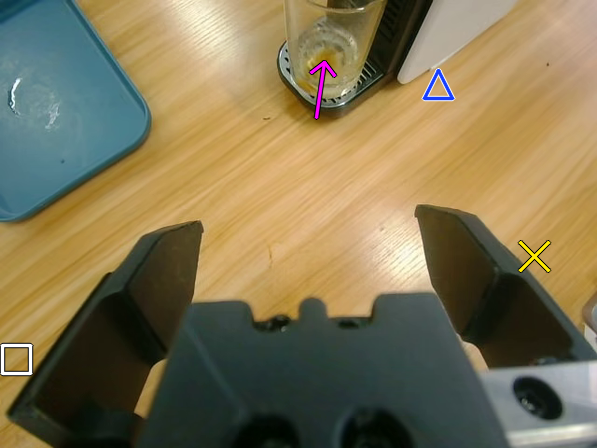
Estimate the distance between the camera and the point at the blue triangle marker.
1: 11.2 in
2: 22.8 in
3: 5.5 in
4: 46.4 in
1
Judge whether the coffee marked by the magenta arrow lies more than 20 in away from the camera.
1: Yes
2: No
2
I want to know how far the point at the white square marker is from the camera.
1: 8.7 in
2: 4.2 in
1
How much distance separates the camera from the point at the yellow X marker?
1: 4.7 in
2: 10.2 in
2
